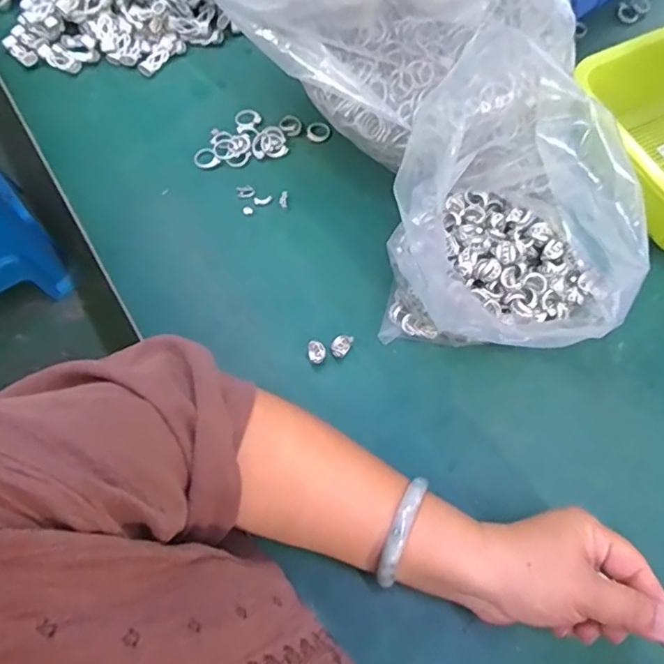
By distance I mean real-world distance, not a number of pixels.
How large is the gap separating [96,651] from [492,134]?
0.391 meters

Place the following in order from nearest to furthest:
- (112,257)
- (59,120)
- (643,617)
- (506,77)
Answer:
(643,617) < (506,77) < (112,257) < (59,120)

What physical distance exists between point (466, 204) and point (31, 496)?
1.147ft

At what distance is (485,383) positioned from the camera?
42.6 centimetres

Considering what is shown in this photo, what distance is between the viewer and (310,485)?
0.327m

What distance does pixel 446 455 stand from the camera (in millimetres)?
401

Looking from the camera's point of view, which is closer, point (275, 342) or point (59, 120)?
point (275, 342)

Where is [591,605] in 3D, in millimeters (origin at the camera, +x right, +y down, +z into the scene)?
(139, 146, 293)

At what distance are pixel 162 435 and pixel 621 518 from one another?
0.317 m

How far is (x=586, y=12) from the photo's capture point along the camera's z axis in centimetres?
58.8

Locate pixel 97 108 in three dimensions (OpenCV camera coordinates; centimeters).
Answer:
(-23.1, -22.0, 54.2)

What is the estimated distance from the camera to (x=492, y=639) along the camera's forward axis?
0.360 meters

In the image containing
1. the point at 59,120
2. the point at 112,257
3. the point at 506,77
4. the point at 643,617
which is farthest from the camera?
the point at 59,120

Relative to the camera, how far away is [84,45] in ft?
1.847

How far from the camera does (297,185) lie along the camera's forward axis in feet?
1.652

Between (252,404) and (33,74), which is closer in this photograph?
(252,404)

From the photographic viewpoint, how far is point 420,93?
1.304 feet

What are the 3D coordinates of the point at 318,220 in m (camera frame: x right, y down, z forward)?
(-0.012, -0.100, 0.492)

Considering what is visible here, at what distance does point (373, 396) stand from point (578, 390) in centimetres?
15.9

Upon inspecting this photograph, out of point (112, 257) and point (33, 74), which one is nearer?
point (112, 257)

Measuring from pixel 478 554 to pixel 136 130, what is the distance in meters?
0.473

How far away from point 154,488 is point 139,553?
0.040 metres

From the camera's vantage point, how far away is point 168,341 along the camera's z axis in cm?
35.0
